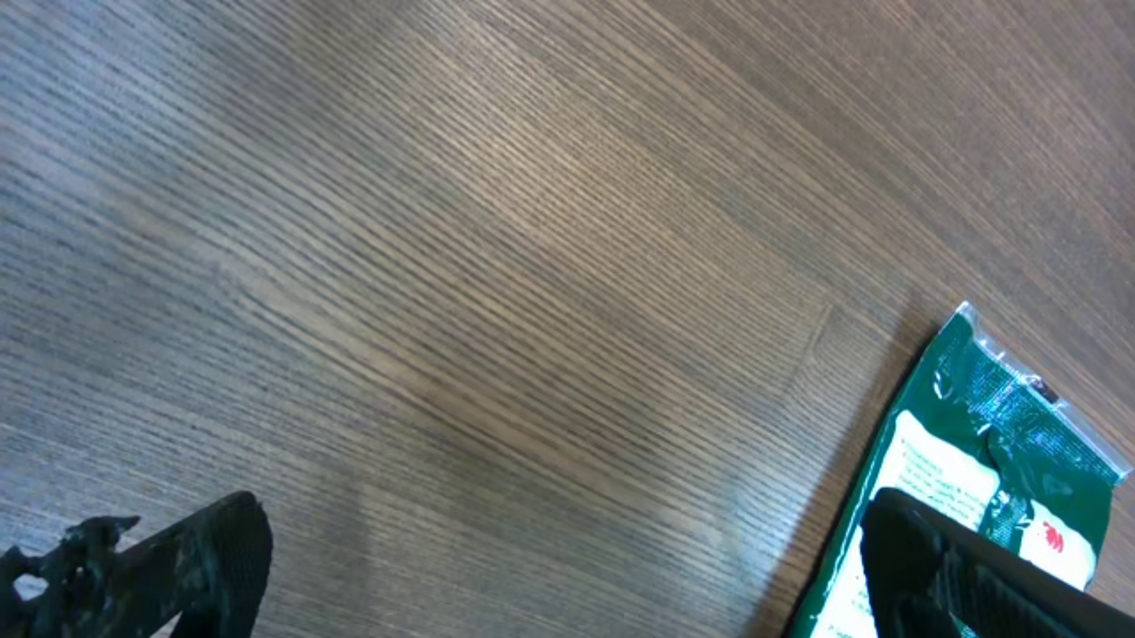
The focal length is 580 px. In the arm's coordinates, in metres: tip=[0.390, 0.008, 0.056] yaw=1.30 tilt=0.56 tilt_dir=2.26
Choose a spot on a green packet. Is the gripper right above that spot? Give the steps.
Green packet: pixel (986, 445)
Going straight down, the gripper lands at: (482, 440)
Offset right in the picture ≈ 0.196 m
Offset up in the picture ≈ -0.015 m
Picture right, in the arm's axes = (cos(yaw), sin(yaw)) = (cos(1.30), sin(1.30)) = (0.267, 0.964)
Picture up, in the arm's axes = (-sin(yaw), cos(yaw)) = (-0.964, 0.267)
Move = offset right × picture right + offset up × picture up = 0.196 × (0.267, 0.964) + (-0.015) × (-0.964, 0.267) = (0.067, 0.185) m
Goal = tip + move = (0.390, 0.008) + (0.067, 0.185) = (0.457, 0.193) m
Length of the move = √(0.067² + 0.185²) = 0.197 m
Lined up (within 0.02 m)? 0.197 ≥ 0.02, so no
